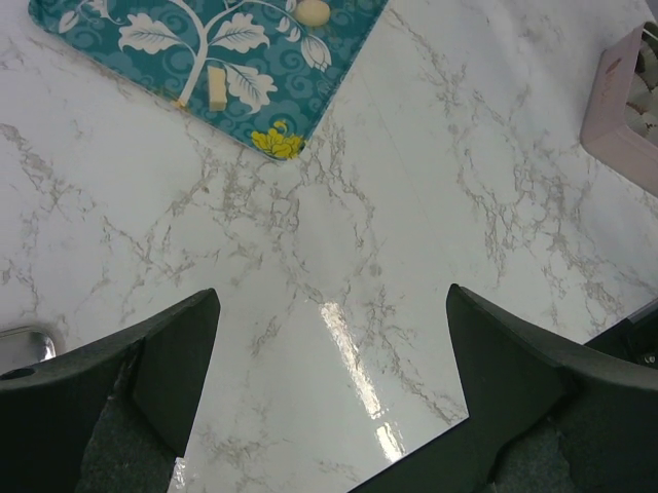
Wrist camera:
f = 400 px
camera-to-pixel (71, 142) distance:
34.3 cm
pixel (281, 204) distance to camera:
38.2 cm
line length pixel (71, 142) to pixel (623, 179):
62.6 cm
